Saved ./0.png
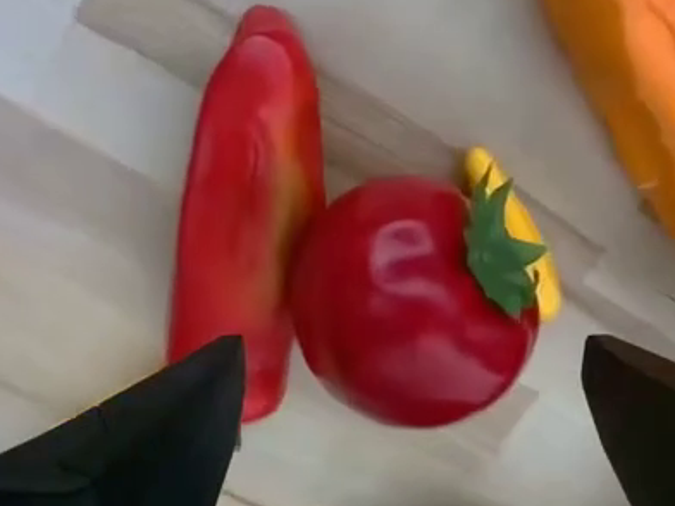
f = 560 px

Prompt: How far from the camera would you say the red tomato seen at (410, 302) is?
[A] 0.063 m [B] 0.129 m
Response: B

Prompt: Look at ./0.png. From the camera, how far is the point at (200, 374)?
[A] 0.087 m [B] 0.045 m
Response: A

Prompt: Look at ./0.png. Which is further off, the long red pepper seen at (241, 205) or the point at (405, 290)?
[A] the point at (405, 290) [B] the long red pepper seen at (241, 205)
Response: B

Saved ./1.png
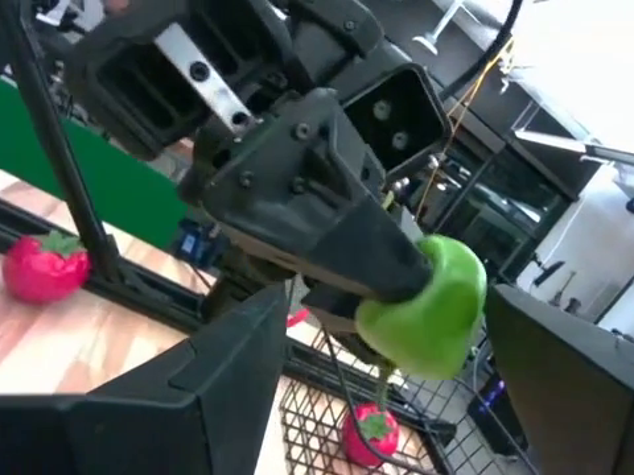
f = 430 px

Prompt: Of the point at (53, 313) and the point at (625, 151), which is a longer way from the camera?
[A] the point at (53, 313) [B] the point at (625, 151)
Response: B

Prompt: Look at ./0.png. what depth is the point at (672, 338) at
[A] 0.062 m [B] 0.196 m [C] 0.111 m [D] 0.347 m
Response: B

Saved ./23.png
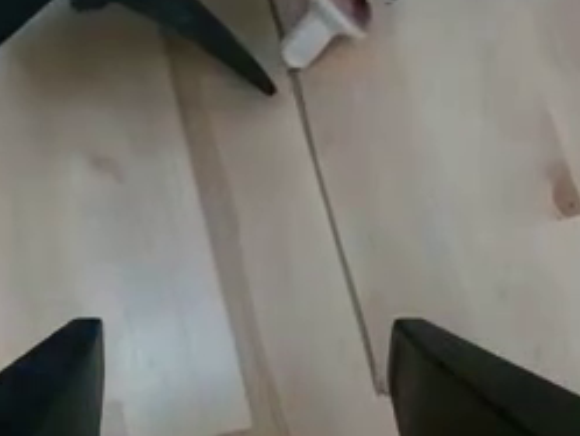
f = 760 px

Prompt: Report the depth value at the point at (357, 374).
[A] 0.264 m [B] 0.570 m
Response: A

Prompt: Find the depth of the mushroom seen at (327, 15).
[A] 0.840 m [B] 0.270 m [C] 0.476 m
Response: B

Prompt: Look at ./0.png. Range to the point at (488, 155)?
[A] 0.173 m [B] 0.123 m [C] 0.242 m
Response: A

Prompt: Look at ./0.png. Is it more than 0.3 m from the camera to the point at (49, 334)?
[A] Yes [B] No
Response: B

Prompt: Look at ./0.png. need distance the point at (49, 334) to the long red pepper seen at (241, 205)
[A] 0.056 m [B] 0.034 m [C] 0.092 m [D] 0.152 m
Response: C

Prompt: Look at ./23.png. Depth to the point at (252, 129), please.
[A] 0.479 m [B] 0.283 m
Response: B

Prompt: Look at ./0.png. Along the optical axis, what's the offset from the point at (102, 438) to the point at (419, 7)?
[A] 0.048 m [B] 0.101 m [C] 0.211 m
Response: B

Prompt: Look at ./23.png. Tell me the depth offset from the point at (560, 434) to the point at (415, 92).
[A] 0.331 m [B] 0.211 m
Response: B

